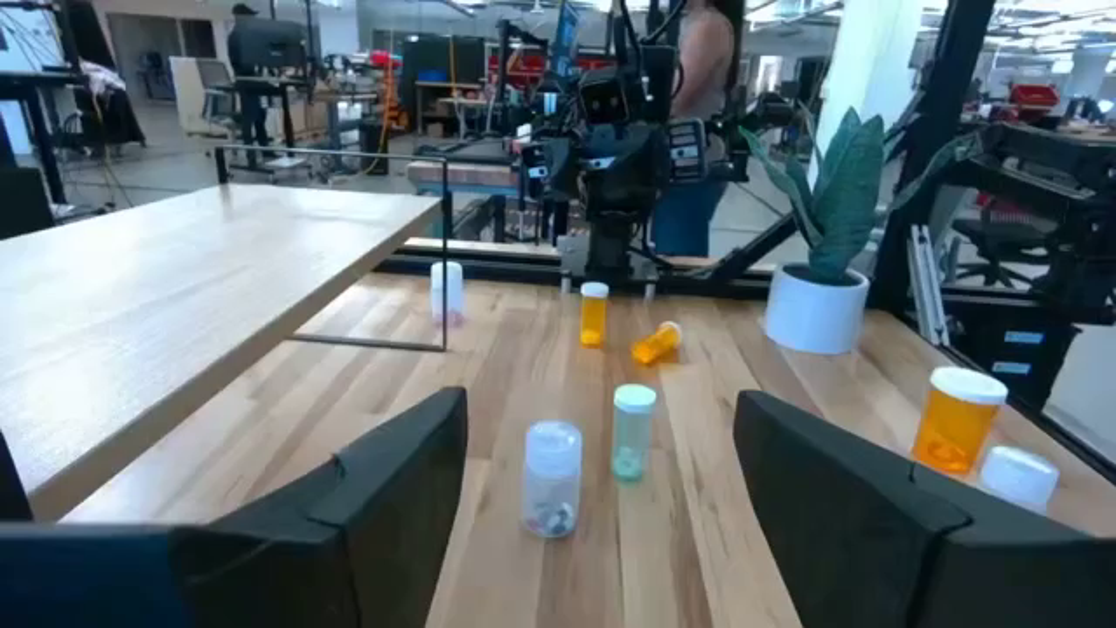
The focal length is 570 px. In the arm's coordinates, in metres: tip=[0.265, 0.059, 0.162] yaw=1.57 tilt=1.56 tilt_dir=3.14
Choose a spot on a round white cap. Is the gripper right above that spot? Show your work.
Round white cap: pixel (966, 384)
Where the gripper would land: below the picture
Error right in the picture ≈ 0.288 m
Error up in the picture ≈ 0.264 m
Picture right, in the arm's axes = (cos(yaw), sin(yaw)) = (cos(1.57), sin(1.57)) = (0.001, 1.000)
Picture up, in the arm's axes = (-sin(yaw), cos(yaw)) = (-1.000, 0.001)
Move = error right × picture right + error up × picture up = 0.288 × (0.001, 1.000) + 0.264 × (-1.000, 0.001) = (-0.264, 0.288) m
New position = tip + move = (0.265, 0.059) + (-0.264, 0.288) = (0.001, 0.347) m
Distance to move = √((-0.264)² + 0.288²) = 0.391 m
Lined up (within 0.02 m)? 0.391 ≥ 0.02, so no
